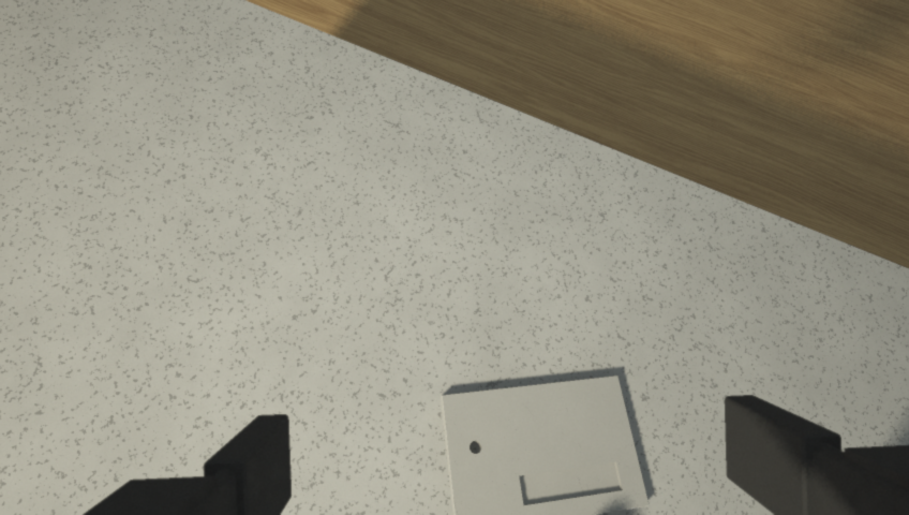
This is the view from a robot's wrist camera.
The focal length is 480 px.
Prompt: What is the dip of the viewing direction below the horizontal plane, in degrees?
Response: Approximately 66 degrees.

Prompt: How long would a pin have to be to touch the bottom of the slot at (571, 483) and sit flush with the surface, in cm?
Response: Approximately 0.4 cm.

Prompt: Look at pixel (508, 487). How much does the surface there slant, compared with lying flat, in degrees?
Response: Approximately 0 degrees.

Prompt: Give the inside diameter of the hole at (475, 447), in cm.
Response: Approximately 0.9 cm.

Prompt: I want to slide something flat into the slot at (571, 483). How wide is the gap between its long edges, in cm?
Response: Approximately 1.9 cm.

